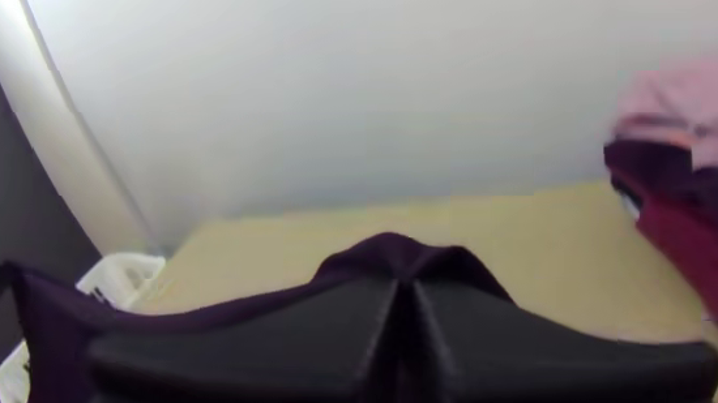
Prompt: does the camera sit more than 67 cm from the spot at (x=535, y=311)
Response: no

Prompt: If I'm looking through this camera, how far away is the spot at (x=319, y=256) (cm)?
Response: 70.9 cm

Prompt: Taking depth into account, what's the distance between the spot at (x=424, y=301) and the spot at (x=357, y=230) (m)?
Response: 0.651 m

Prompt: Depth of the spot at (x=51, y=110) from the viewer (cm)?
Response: 118.1 cm

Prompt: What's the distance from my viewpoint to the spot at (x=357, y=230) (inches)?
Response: 28.5 in

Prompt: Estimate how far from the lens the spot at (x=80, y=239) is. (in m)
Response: 1.607 m

